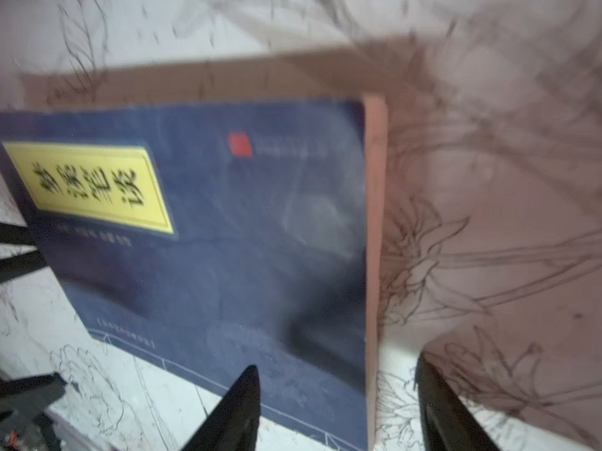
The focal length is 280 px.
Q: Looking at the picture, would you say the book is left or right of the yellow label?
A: right
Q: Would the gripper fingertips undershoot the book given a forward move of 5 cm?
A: No
